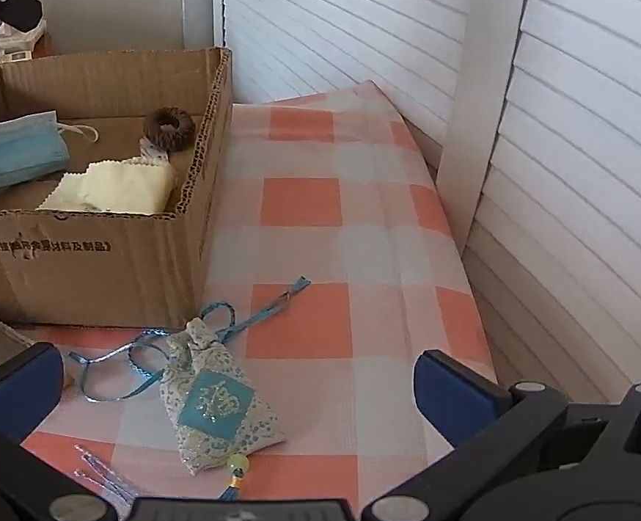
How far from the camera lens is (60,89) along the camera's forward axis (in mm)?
418

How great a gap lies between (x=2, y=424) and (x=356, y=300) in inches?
8.94

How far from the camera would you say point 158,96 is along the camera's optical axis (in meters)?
0.434

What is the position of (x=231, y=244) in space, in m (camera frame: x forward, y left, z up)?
(0.337, 0.055, 0.010)

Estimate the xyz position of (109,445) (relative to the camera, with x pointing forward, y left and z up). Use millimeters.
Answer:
(228, 94, -86)

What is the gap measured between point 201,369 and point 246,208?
153 millimetres

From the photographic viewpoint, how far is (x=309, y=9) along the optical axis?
2.098 ft

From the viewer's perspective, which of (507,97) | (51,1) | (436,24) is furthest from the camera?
(51,1)

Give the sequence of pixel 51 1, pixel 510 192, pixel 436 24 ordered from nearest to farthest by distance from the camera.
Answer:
pixel 510 192, pixel 436 24, pixel 51 1

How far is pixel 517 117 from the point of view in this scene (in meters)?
0.333

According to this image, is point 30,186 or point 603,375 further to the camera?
point 30,186

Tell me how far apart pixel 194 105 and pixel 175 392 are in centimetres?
28.8

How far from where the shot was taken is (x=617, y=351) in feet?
0.970

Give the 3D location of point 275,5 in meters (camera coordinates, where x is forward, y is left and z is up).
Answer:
(0.727, 0.058, 0.366)

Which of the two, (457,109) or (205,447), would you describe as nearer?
(205,447)

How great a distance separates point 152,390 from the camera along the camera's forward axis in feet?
0.831

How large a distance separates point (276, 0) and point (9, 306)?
62.2 centimetres

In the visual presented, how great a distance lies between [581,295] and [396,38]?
306 mm

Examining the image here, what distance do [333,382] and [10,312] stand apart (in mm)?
174

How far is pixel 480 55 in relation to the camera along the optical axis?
0.343m

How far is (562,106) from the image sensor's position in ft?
0.972

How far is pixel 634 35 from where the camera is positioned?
233 mm
